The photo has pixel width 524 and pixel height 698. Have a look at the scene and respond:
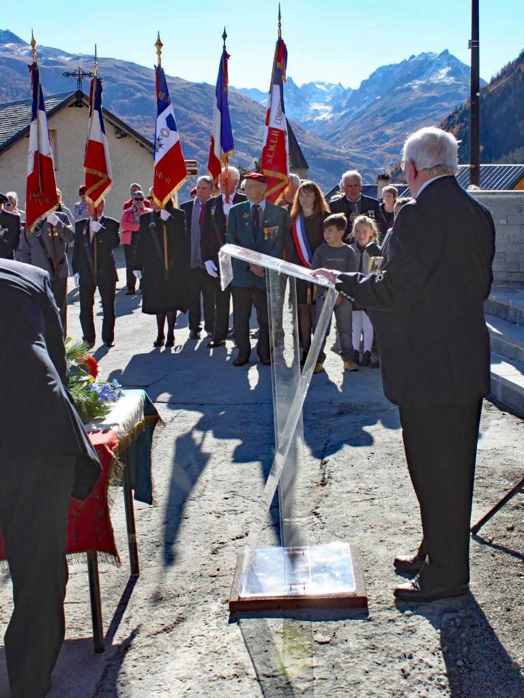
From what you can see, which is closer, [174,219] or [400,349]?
[400,349]

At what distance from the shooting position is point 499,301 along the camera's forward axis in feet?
31.4

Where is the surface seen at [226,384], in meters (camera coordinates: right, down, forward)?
(-0.36, 0.36, 8.07)

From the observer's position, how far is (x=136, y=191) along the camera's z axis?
49.7 ft

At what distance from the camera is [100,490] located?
3367 millimetres

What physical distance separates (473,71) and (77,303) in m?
9.07

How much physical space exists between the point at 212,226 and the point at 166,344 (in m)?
1.61

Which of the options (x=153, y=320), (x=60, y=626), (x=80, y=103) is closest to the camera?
(x=60, y=626)

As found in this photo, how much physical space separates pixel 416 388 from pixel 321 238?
18.0 feet

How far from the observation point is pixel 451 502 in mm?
3600

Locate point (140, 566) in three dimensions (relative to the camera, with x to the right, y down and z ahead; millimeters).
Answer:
(-637, 1147, 4168)

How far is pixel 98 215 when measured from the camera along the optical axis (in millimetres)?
10422

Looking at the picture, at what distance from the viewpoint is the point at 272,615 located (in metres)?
3.65

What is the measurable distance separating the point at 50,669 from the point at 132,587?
46.6 inches

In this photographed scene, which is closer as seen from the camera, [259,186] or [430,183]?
[430,183]

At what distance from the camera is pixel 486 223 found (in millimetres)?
3453

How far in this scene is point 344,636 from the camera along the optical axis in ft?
11.2

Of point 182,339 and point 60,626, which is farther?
point 182,339

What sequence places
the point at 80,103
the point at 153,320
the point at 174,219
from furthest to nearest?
the point at 80,103
the point at 153,320
the point at 174,219

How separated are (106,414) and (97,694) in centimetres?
126

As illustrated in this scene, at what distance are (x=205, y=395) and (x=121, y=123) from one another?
89.6 ft

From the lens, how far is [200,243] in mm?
10164

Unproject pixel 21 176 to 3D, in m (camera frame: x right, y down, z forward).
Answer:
(-9.36, -6.70, 30.81)
